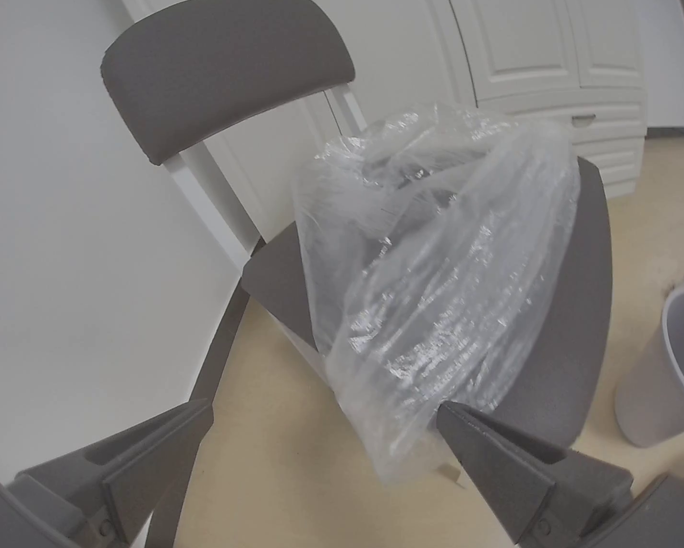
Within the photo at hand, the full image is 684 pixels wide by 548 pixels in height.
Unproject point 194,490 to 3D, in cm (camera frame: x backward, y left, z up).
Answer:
(-46.1, 39.0, -58.7)

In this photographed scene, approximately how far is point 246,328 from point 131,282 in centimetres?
45.9

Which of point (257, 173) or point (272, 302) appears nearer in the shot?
point (272, 302)

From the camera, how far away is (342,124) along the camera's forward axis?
0.65 metres

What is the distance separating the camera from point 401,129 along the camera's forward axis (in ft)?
0.96

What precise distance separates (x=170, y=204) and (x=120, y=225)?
0.22 m

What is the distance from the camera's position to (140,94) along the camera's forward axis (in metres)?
0.19

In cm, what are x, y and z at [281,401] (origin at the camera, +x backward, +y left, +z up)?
(-62.0, 16.2, -35.0)

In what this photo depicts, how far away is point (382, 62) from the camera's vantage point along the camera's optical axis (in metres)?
0.53

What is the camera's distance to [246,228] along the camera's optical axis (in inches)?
40.86

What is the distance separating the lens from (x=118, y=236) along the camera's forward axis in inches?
20.53

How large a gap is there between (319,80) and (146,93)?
26.5 centimetres

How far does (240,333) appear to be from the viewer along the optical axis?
2.931ft

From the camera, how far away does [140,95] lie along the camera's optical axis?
0.624 ft

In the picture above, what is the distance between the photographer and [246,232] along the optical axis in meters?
1.04

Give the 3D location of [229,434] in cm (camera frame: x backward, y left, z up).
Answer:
(-58.2, 31.3, -45.4)

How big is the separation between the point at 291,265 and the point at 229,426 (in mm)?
615

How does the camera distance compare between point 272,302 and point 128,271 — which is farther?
point 128,271

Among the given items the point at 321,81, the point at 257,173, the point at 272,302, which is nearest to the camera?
the point at 272,302

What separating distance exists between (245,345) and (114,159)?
751mm

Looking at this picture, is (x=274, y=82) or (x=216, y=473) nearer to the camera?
(x=274, y=82)

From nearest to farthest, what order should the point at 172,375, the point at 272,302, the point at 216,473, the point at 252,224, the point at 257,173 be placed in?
the point at 272,302 < the point at 216,473 < the point at 172,375 < the point at 257,173 < the point at 252,224

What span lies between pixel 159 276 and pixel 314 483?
0.70 metres
